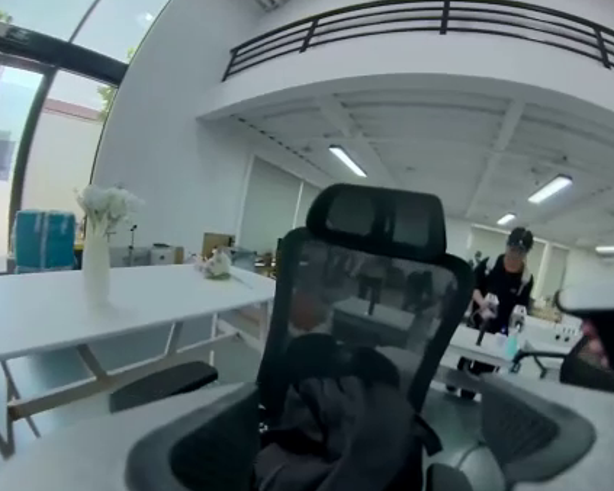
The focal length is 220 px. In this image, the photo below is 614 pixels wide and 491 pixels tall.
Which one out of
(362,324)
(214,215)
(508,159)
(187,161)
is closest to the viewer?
(362,324)

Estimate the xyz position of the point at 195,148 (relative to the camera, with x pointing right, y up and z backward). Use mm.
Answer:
(-1746, 1474, -3290)

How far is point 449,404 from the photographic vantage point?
1.058m

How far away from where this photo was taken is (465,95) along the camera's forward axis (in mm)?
1553

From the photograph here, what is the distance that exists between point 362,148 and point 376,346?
364.7cm

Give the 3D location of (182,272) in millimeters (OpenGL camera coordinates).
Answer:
(-551, -105, -948)

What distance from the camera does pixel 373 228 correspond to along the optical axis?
0.518 m

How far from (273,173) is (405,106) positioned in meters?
3.052

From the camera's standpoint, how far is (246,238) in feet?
14.566

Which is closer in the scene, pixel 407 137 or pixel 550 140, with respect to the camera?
pixel 550 140

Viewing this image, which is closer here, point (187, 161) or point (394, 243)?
point (394, 243)

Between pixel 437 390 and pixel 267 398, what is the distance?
1.435 metres

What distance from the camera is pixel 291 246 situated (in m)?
0.638

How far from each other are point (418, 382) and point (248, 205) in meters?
4.328

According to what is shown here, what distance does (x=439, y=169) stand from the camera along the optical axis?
3409 millimetres

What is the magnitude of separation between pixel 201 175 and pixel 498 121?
4041 millimetres

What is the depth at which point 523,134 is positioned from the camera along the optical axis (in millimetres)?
1569

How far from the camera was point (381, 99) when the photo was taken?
2180 mm

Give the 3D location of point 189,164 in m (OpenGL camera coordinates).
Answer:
(-1.808, 1.224, -3.283)

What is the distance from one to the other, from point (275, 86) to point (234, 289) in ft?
7.582

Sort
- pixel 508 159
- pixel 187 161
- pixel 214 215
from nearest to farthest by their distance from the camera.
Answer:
pixel 508 159 → pixel 187 161 → pixel 214 215

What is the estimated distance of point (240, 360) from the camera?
1.482 meters

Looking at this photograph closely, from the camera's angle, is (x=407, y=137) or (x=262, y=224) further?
(x=262, y=224)
